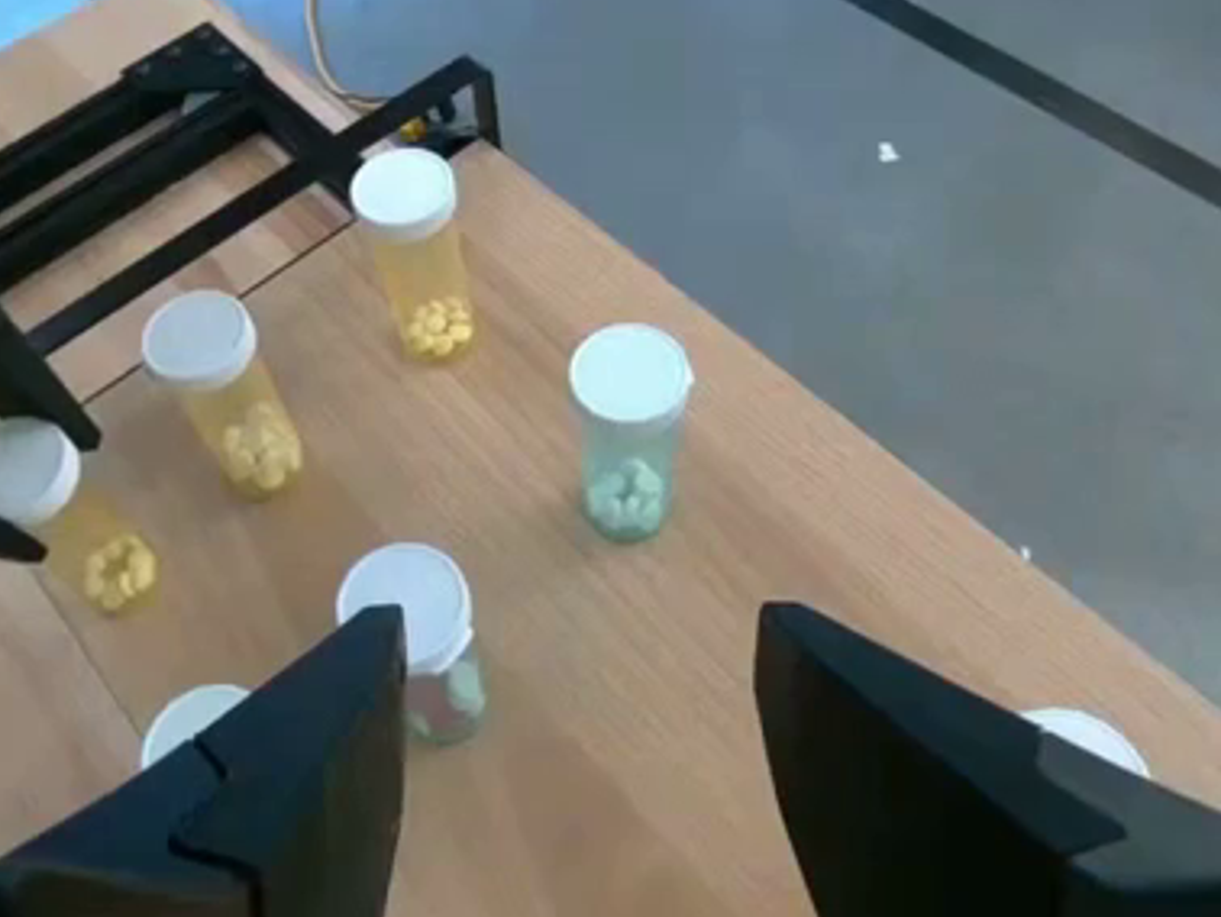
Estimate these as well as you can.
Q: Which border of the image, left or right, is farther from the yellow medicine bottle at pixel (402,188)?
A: right
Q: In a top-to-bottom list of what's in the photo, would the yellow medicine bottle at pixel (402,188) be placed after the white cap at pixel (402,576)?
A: no
